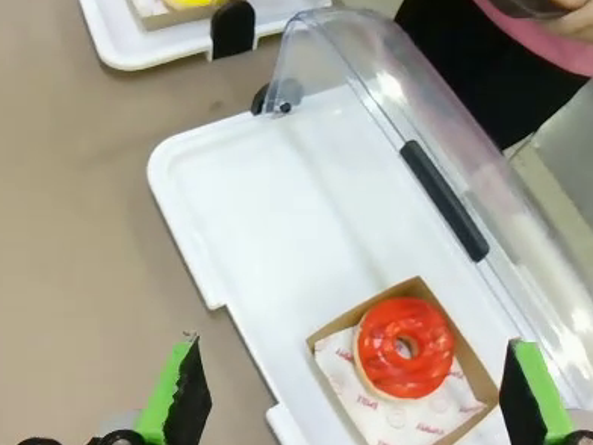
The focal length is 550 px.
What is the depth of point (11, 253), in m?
0.454
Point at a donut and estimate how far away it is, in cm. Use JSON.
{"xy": [404, 335], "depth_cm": 47.3}
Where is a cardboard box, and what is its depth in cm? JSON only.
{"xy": [413, 288], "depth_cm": 50.2}
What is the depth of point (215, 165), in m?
0.544
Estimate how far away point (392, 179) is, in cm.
59.0
